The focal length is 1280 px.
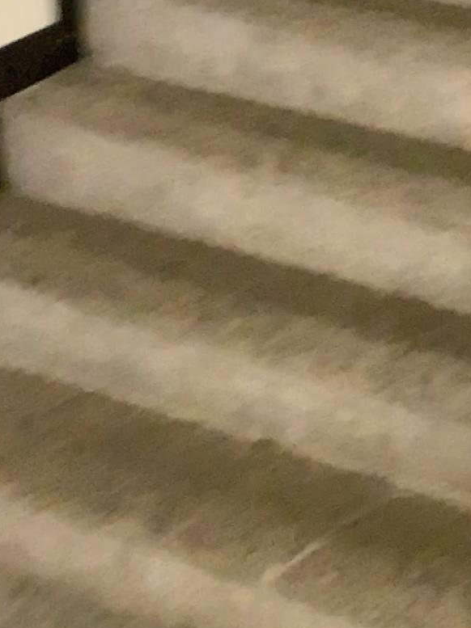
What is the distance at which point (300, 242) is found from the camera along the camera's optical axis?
2199 mm

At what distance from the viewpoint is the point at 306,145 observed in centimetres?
232

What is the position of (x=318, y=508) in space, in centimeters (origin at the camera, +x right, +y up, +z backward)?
(12, -29, -191)

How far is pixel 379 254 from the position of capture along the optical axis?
7.03 ft

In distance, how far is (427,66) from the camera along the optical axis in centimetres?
232

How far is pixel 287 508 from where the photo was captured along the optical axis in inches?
75.3

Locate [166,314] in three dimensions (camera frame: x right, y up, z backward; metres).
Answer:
(-0.11, 0.00, -2.10)

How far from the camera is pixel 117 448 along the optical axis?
6.66 feet

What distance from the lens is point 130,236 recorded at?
2.30 metres

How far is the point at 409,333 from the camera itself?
208 centimetres

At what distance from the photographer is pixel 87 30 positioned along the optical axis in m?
2.55
